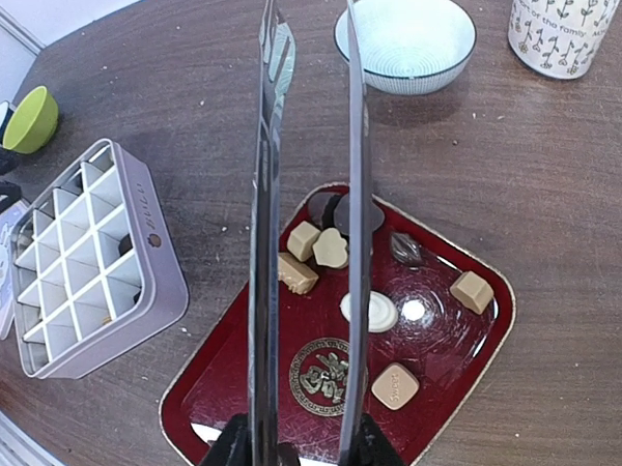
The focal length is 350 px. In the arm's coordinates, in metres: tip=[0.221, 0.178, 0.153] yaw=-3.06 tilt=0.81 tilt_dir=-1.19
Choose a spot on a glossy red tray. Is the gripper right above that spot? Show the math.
Glossy red tray: pixel (448, 345)
Where the gripper would land: (301, 428)
Offset right in the picture ≈ 0.058 m
Offset up in the picture ≈ 0.024 m
Picture right, in the arm's axes = (cos(yaw), sin(yaw)) = (cos(-3.06), sin(-3.06)) = (-0.997, -0.082)
Picture up, in the arm's axes = (-sin(yaw), cos(yaw)) = (0.082, -0.997)
Move = offset right × picture right + offset up × picture up = 0.058 × (-0.997, -0.082) + 0.024 × (0.082, -0.997) = (-0.056, -0.029) m
Goal = tip + move = (0.221, 0.178) + (-0.056, -0.029) = (0.165, 0.149) m
Length of the move = √((-0.056)² + (-0.029)²) = 0.063 m
Lined up (within 0.02 m)? 0.063 ≥ 0.02, so no
